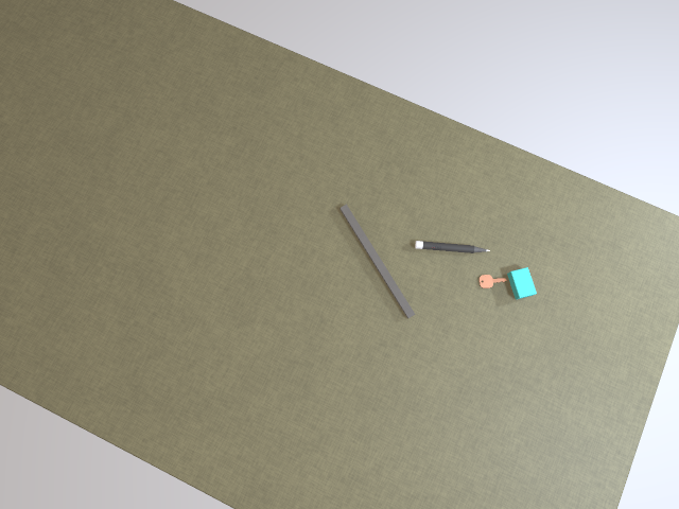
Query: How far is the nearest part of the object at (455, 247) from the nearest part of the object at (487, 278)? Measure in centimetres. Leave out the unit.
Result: 3.9
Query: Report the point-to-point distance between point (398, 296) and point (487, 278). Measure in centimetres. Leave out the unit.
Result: 15.5
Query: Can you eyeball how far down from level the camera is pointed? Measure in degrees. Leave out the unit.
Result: 77
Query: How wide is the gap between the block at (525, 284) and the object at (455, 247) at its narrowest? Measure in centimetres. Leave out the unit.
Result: 4.7
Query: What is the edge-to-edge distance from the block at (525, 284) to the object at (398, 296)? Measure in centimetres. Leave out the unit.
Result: 17.2
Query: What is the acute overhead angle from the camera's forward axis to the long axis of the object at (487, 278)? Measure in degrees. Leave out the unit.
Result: 87
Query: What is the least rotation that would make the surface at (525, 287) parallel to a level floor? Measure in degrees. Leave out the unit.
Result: 0
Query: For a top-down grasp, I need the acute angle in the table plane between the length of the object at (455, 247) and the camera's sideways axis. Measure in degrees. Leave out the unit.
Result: 5
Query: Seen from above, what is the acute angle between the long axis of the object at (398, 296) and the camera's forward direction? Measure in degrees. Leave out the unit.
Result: 30
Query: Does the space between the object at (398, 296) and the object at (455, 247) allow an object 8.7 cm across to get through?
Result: no
